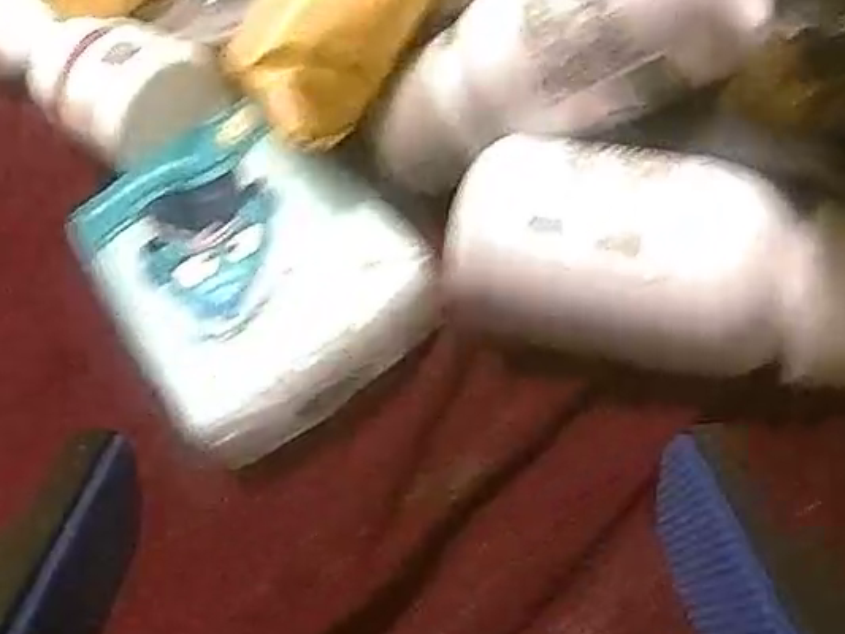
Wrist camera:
width of the teal tissue pack more than 40 mm? Answer: yes
Horizontal centring check: should the teal tissue pack move left or right, with the camera held still? Answer: right
